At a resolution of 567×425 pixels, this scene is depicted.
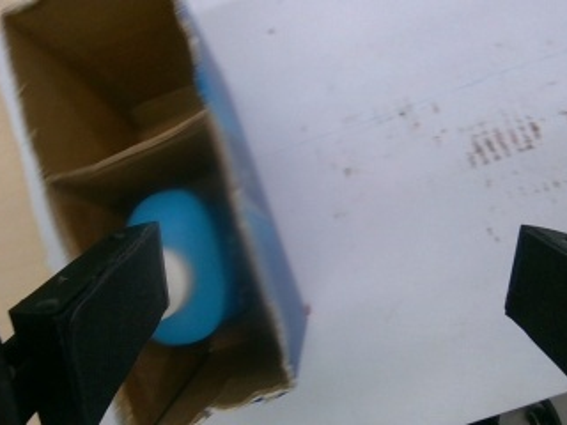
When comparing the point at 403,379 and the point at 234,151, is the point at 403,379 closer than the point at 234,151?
No

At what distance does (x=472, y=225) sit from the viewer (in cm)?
35.2

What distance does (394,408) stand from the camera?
352 millimetres

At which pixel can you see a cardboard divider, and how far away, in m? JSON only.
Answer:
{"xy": [128, 160], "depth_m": 0.211}

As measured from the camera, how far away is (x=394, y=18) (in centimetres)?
36.4

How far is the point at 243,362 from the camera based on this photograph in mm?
292

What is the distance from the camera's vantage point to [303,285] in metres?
0.359

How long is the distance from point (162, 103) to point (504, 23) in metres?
0.333

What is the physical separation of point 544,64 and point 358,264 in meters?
0.259

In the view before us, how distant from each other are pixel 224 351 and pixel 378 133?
24.7 cm

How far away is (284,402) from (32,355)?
336mm

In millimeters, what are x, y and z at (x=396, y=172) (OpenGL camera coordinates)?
(106, 38, -359)

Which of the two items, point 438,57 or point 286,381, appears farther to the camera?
point 438,57

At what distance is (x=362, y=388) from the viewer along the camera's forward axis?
1.161ft

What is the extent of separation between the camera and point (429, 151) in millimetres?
357

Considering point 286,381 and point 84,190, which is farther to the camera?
point 84,190

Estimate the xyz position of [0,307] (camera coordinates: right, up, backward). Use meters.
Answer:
(-0.278, -0.094, -0.383)

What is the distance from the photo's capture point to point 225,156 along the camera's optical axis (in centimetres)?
20.0
